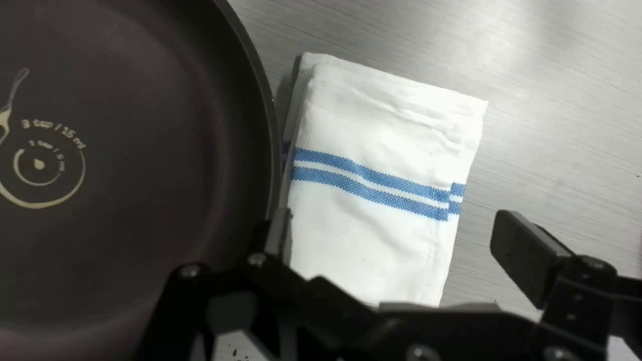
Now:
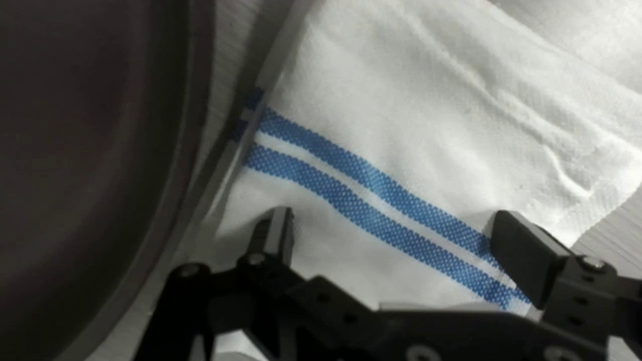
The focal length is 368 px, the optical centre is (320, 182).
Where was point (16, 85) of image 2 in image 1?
[157, 177]
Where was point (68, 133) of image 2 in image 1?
[188, 196]
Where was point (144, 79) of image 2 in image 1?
[224, 156]
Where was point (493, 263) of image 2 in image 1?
[434, 199]
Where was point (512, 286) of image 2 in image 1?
[446, 210]
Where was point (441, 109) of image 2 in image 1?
[378, 128]
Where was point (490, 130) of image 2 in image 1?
[406, 132]
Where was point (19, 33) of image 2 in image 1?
[155, 150]
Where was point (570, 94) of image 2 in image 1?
[438, 104]
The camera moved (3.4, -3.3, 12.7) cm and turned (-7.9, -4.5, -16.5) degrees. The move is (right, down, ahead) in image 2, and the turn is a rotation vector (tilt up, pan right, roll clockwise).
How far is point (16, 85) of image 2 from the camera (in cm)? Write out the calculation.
In image 1: (157, 177)
Lens distortion: small
Corrected for the turn = (157, 177) rotated by (7.9, 4.5, 16.5) degrees = (202, 86)
Parallax in x = 202 − 16 = 186 px
Pixels from centre = 202 − 320 = -118 px
Depth = (focal length × move right − pixels from centre × move ahead) / parallax = (368 × 3.4 − (-118) × 12.7) / 186 = (1251.2 − (-1498.6)) / 186 = 2749.8 / 186 = 14.8 cm
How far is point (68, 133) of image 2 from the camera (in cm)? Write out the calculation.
In image 1: (188, 196)
Lens distortion: small
Corrected for the turn = (188, 196) rotated by (7.9, 4.5, 16.5) degrees = (227, 112)
Parallax in x = 227 − 68 = 159 px
Pixels from centre = 227 − 320 = -93 px
Depth = (focal length × move right − pixels from centre × move ahead) / parallax = (368 × 3.4 − (-93) × 12.7) / 159 = (1251.2 − (-1181.1)) / 159 = 2432.3 / 159 = 15.3 cm
